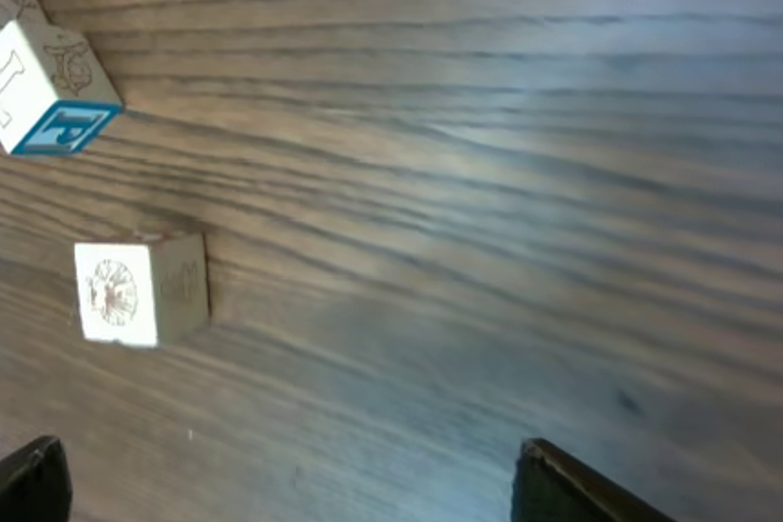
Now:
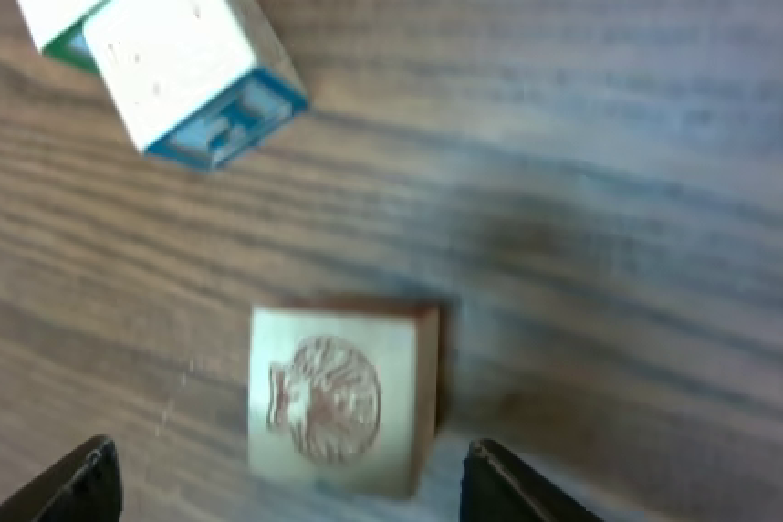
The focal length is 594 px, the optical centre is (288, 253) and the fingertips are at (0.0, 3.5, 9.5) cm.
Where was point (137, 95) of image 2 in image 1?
[1, 120]
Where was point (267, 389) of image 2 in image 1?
[86, 289]
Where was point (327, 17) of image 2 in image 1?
[125, 47]
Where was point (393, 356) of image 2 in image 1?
[140, 266]
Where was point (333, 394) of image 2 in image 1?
[114, 289]
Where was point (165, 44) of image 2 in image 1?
[9, 88]
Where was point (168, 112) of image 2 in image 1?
[18, 130]
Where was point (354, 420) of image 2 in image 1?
[126, 303]
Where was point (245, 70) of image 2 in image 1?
[52, 103]
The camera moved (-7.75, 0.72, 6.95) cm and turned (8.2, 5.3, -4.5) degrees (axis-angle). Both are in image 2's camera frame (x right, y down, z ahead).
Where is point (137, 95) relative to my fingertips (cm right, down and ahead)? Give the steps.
Match in image 1: (1, 120)
Lens distortion: small
With the camera's turn undone = (1, 120) rotated by (-8.2, -5.3, 4.5) degrees = (-53, 178)
Shift in x = -53 - 137 = -190 px
Pixels from centre = -53 - 288 = -341 px
Depth = (focal length * move right - pixels from centre * move ahead) / shift = (594 * (-7.75) - (-341) * 6.95) / (-190) = (-4603.5 - (-2369.95)) / (-190) = -2233.55 / (-190) = 11.8 cm
Right of the camera = (x - centre x) * depth / focal length = (137 - 288) * 11.8 / 594 = -3.0 cm
Down from the camera = (y - centre y) * depth / focal length = (95 - 253) * 11.8 / 594 = -3.1 cm
From the fingertips = (right, down, depth) - fingertips = (-3.0, -3.1, 11.8) - (0.0, 3.5, 9.5) = (-3.0, -6.6, 2.3) cm
Would closing now pinch that exact spot? no
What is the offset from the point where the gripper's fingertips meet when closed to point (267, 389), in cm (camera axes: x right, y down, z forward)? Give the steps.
Match in image 1: (86, 289)
Lens distortion: small
With the camera's turn undone = (86, 289) rotated by (-8.2, -5.3, 4.5) degrees = (12, 359)
Shift in x = 12 - 267 = -255 px
Pixels from centre = 12 - 288 = -276 px
Depth = (focal length * move right - pixels from centre * move ahead) / shift = (594 * (-7.75) - (-276) * 6.95) / (-255) = (-4603.5 - (-1918.2)) / (-255) = -2685.3 / (-255) = 10.5 cm
Right of the camera = (x - centre x) * depth / focal length = (267 - 288) * 10.5 / 594 = -0.4 cm
Down from the camera = (y - centre y) * depth / focal length = (389 - 253) * 10.5 / 594 = 2.4 cm
From the fingertips = (right, down, depth) - fingertips = (-0.4, 2.4, 10.5) - (0.0, 3.5, 9.5) = (-0.4, -1.1, 1.0) cm
Would closing now pinch that exact spot? maybe
